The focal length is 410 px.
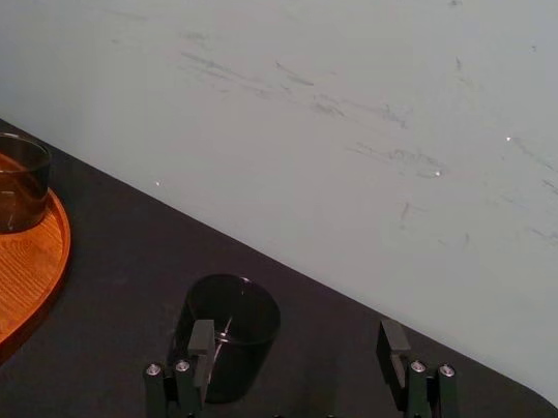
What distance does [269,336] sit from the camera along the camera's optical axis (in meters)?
0.265

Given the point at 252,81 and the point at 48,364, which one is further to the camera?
the point at 252,81

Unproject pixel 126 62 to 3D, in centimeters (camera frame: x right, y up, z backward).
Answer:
(-16.3, 15.7, -43.7)

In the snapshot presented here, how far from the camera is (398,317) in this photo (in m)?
0.442

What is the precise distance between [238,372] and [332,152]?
0.228 m

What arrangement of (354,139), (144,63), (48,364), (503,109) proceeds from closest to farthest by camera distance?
(48,364) < (503,109) < (354,139) < (144,63)

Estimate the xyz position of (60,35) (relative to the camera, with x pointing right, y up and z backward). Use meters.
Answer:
(-0.242, 0.192, -0.450)

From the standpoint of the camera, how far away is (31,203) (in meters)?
0.334

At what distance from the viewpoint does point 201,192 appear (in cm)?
46.2

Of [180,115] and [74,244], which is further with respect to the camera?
[180,115]

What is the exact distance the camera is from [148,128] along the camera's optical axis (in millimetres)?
455

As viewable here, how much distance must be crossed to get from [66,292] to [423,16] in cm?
36.4

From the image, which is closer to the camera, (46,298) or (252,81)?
(46,298)

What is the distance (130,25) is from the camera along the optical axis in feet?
1.381

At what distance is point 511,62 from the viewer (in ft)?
1.088

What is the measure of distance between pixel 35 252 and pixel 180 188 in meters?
0.175

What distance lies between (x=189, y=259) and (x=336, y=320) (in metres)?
0.156

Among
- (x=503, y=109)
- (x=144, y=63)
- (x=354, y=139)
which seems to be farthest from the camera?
(x=144, y=63)

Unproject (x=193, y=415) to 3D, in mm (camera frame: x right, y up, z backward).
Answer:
(-30, -72, -141)

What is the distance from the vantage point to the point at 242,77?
404mm

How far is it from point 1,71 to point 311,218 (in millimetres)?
413

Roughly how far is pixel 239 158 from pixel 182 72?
106 mm

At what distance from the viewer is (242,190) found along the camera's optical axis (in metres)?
0.447
